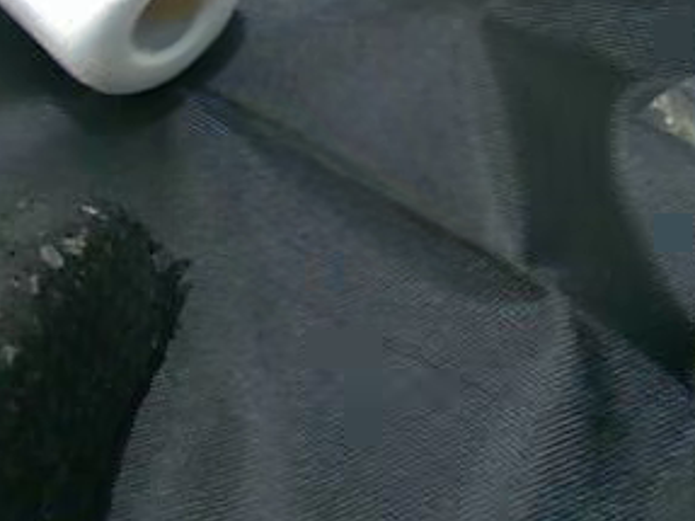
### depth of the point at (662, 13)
It's about 12.1 cm away.

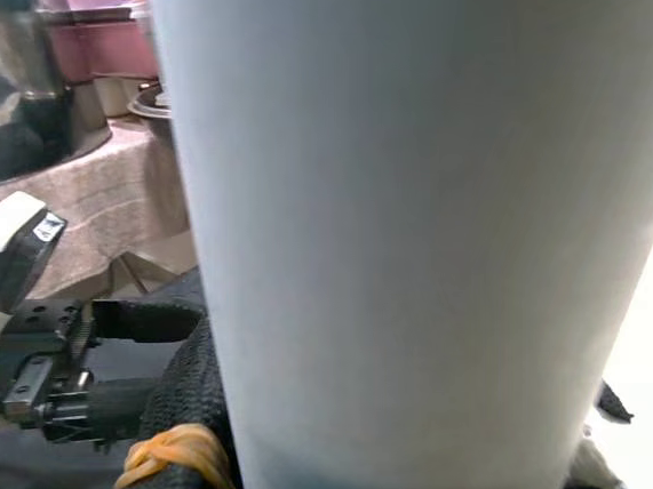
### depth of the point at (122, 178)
It's about 67.6 cm away.

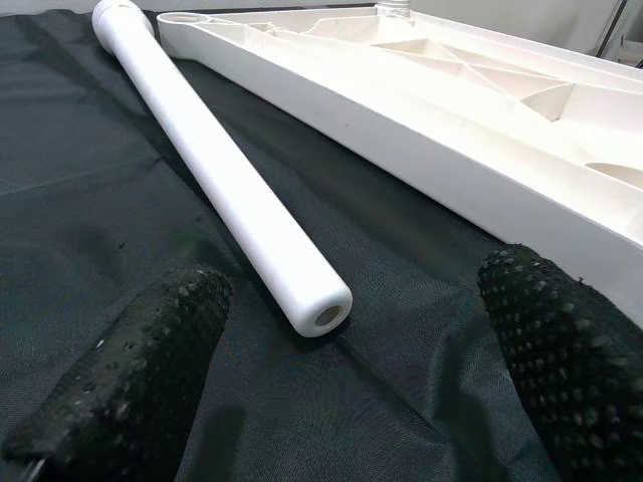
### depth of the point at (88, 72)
It's about 33.4 cm away.

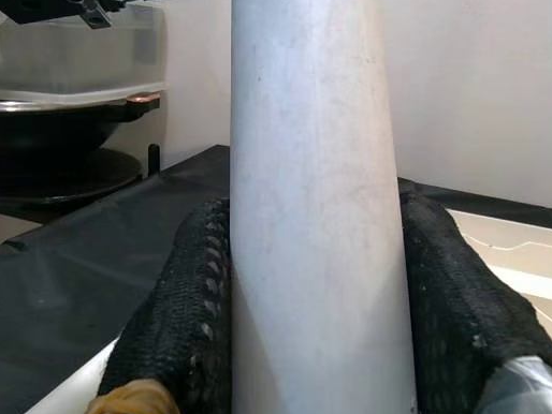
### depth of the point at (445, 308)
It's about 6.3 cm away.

